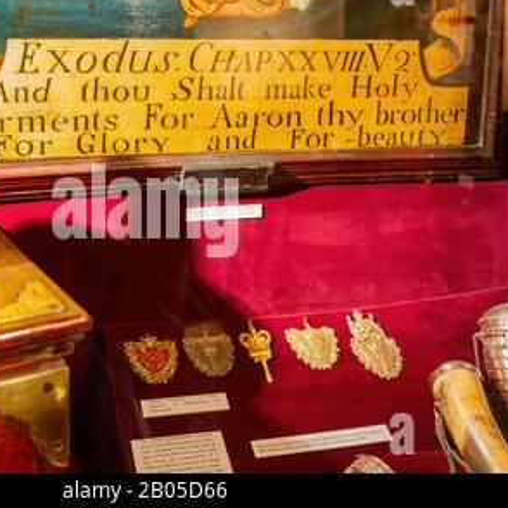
the small metal ornament located at [374, 346] breadth (m) = 0.040
est. length of the white label card located at [320, 441] (m) = 0.137
the small metal ornament located at [374, 346] measured length (m) = 0.085
depth to the white label card located at [320, 441] (m) = 1.103
